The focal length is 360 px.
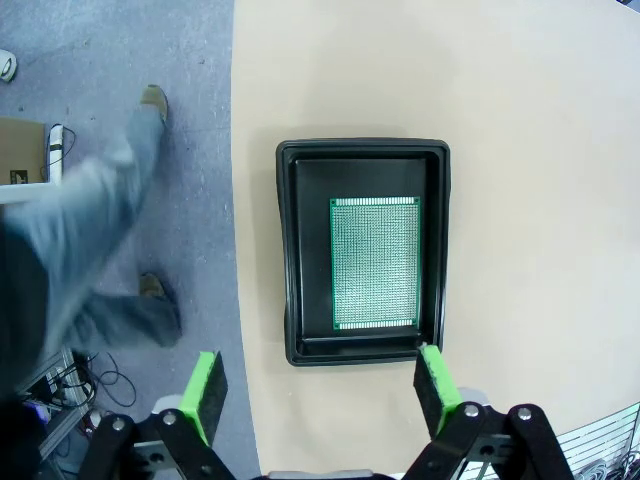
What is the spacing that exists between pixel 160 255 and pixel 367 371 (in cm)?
107.7

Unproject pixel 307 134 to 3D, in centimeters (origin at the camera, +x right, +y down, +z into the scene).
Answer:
(-1.1, -9.4, 29.7)

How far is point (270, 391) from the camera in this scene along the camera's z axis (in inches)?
13.33

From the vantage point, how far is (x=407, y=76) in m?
0.290

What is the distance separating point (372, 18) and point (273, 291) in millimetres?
265

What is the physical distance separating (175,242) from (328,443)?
1024mm

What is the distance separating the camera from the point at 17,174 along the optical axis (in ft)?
3.104

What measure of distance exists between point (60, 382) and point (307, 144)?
1489 mm

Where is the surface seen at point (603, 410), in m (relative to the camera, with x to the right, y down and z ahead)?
(0.416, 0.243, 0.370)

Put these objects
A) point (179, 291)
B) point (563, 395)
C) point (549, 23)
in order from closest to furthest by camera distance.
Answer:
point (549, 23) → point (563, 395) → point (179, 291)

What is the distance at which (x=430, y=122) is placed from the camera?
0.298 meters

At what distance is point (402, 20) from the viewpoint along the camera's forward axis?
0.280 metres

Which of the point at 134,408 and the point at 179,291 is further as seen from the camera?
the point at 134,408

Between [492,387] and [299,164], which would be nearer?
[299,164]

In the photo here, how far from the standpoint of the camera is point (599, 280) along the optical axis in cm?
33.2

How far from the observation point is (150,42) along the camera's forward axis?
3.506 feet

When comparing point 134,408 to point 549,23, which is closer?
point 549,23

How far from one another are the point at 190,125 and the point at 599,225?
117.7 cm

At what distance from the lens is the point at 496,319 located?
333 millimetres

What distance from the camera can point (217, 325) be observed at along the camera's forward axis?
126.3 centimetres

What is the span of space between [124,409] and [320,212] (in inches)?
61.09

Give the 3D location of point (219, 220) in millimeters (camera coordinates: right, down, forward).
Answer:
(-344, -83, 1196)

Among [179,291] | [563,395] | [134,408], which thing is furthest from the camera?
[134,408]
